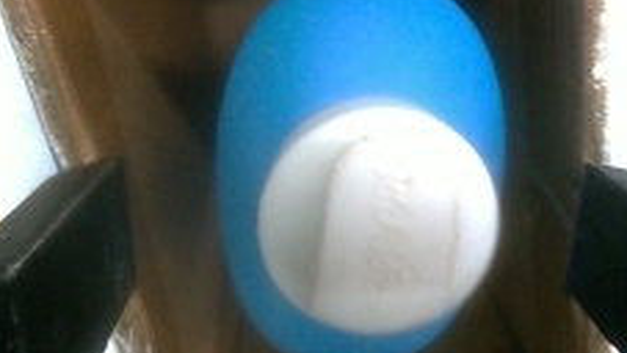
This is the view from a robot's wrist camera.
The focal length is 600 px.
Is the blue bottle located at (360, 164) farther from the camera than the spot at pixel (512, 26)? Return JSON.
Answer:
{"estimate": false}
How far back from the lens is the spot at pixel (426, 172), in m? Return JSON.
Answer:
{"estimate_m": 0.074}
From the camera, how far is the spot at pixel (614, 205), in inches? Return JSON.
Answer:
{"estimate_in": 3.4}
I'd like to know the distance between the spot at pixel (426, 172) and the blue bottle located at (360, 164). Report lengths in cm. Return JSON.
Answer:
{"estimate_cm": 0.8}
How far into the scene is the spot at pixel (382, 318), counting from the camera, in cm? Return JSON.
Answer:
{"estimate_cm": 8.1}
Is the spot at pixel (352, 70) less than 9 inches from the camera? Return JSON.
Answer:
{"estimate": true}
